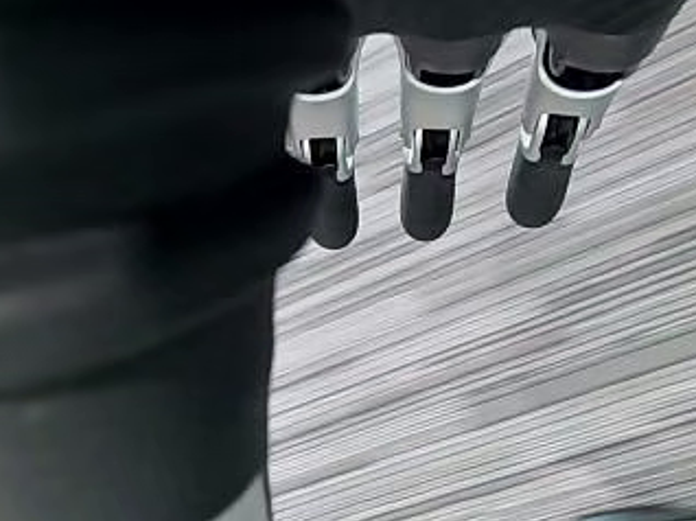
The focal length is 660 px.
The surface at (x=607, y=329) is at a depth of 570 millimetres.
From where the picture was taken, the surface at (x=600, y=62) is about 121 millimetres away.
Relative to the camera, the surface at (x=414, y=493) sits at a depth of 621 millimetres.
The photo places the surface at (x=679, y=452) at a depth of 533 millimetres.
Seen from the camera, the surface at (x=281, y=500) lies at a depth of 674 millimetres.
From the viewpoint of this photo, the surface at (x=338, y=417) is 661 millimetres away.
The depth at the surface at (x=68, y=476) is 67 millimetres.
